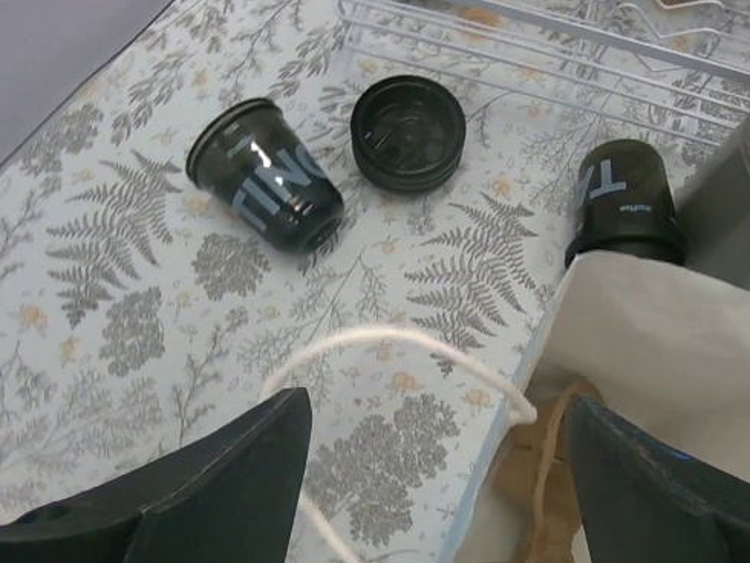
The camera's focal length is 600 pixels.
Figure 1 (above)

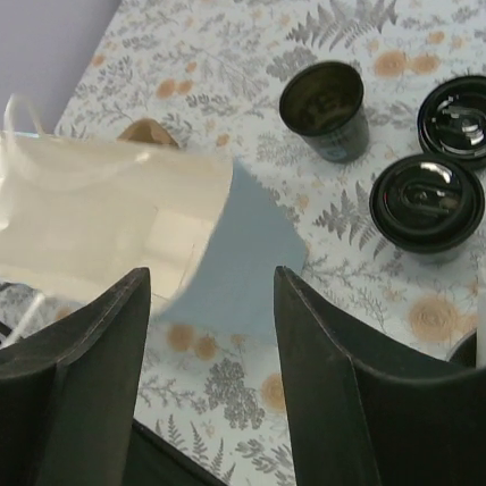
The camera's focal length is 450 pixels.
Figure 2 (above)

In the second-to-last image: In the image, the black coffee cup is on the left.
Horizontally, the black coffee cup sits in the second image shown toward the right.
